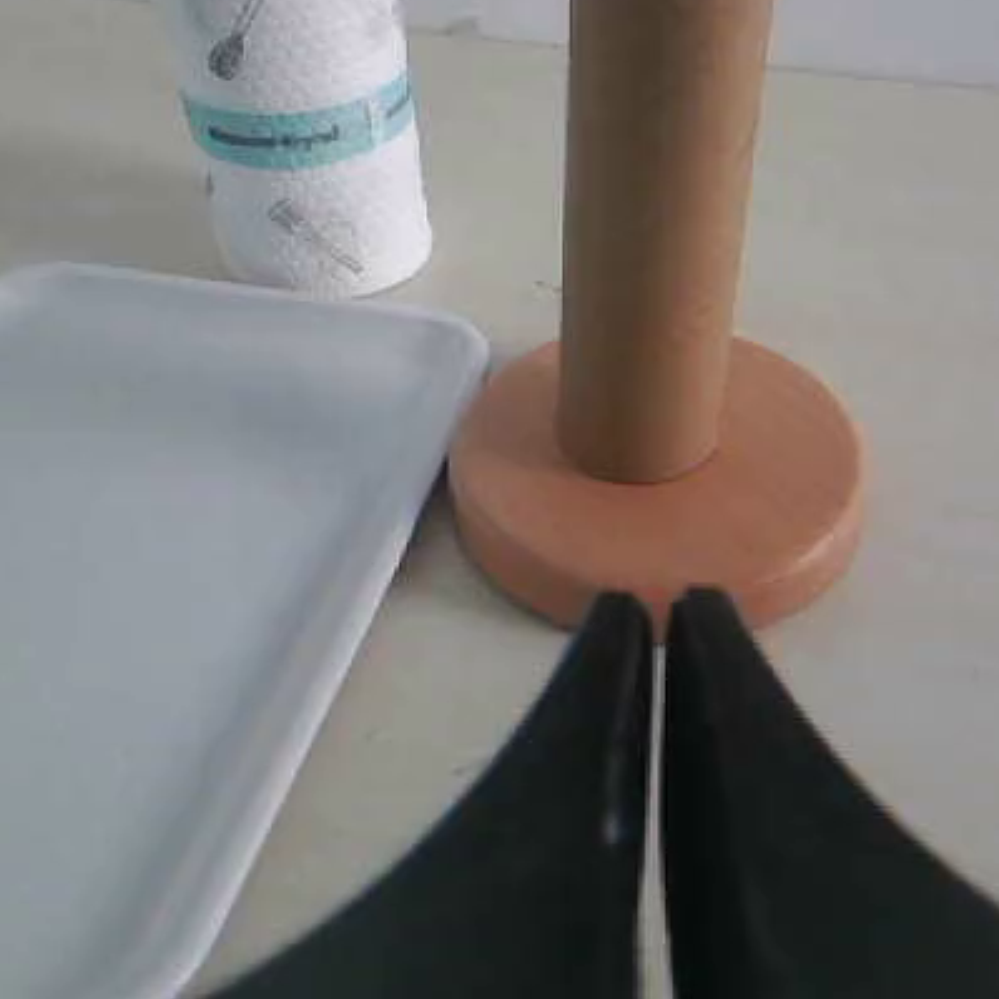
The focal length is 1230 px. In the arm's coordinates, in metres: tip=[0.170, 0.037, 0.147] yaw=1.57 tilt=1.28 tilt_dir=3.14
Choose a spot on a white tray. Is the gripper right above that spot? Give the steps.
White tray: at (96, 553)
Going straight down, the gripper lands: below the image
Error right in the image ~ -0.159 m
Error up in the image ~ 0.174 m
Image right, in the arm's axes = (cos(yaw), sin(yaw)) = (cos(1.57), sin(1.57)) = (0.001, 1.000)
Image up, in the arm's axes = (-sin(yaw), cos(yaw)) = (-1.000, 0.001)
Move = error right * image right + error up * image up = -0.159 * (0.001, 1.000) + 0.174 * (-1.000, 0.001) = (-0.174, -0.159) m
Goal = tip + move = (0.170, 0.037) + (-0.174, -0.159) = (-0.004, -0.122) m
Distance to move = sqrt((-0.174)**2 + (-0.159)**2) = 0.236 m
Lined up (within 0.02 m)? 0.236 >= 0.02, so no
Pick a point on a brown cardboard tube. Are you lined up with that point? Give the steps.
Brown cardboard tube: at (661, 124)
Going straight down, the gripper lands: below the image
Error right in the image ~ 0.001 m
Error up in the image ~ 0.195 m
Image right, in the arm's axes = (cos(yaw), sin(yaw)) = (cos(1.57), sin(1.57)) = (0.001, 1.000)
Image up, in the arm's axes = (-sin(yaw), cos(yaw)) = (-1.000, 0.001)
Move = error right * image right + error up * image up = 0.001 * (0.001, 1.000) + 0.195 * (-1.000, 0.001) = (-0.195, 0.001) m
Goal = tip + move = (0.170, 0.037) + (-0.195, 0.001) = (-0.025, 0.038) m
Distance to move = sqrt((-0.195)**2 + 0.001**2) = 0.195 m
Lined up (within 0.02 m)? 0.195 >= 0.02, so no
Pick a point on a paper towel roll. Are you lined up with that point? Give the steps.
Paper towel roll: at (284, 38)
Going straight down, the gripper lands: below the image
Error right in the image ~ -0.122 m
Error up in the image ~ 0.310 m
Image right, in the arm's axes = (cos(yaw), sin(yaw)) = (cos(1.57), sin(1.57)) = (0.001, 1.000)
Image up, in the arm's axes = (-sin(yaw), cos(yaw)) = (-1.000, 0.001)
Move = error right * image right + error up * image up = -0.122 * (0.001, 1.000) + 0.310 * (-1.000, 0.001) = (-0.310, -0.122) m
Goal = tip + move = (0.170, 0.037) + (-0.310, -0.122) = (-0.140, -0.085) m
Distance to move = sqrt((-0.310)**2 + (-0.122)**2) = 0.333 m
Lined up (within 0.02 m)? 0.333 >= 0.02, so no
